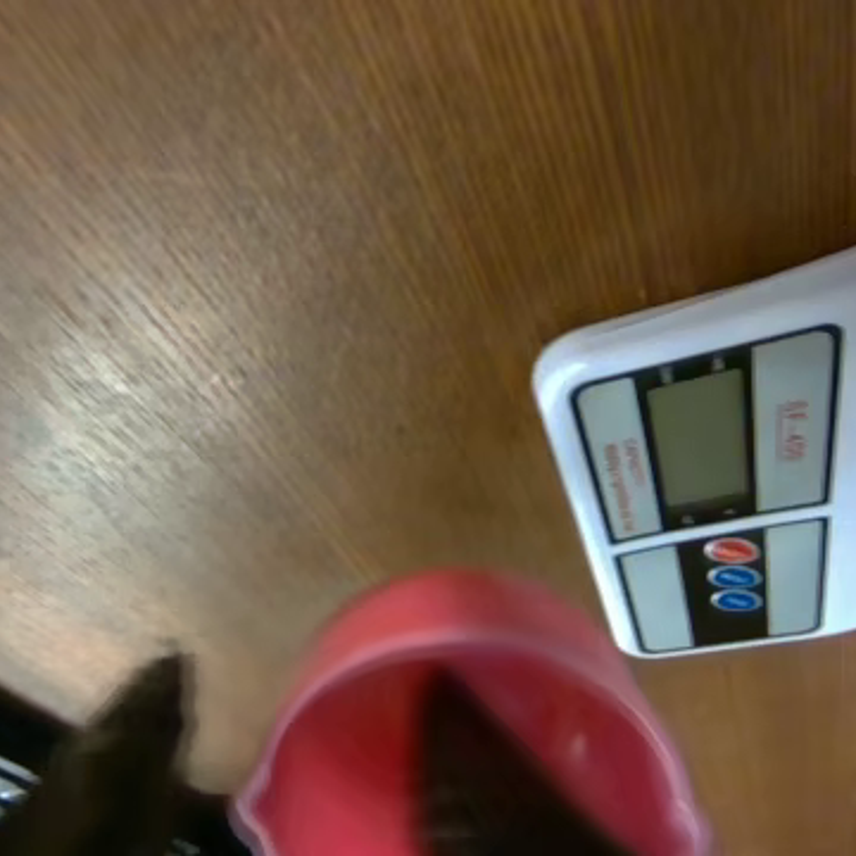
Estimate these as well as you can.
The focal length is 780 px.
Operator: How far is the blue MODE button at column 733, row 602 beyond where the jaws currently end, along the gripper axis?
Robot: about 12.2 cm
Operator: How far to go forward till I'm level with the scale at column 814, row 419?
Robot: about 9.2 cm
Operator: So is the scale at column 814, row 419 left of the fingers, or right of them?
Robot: right
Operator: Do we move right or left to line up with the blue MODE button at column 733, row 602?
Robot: right
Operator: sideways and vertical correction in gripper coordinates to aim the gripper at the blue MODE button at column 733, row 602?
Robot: right by 13.2 cm, down by 8.3 cm
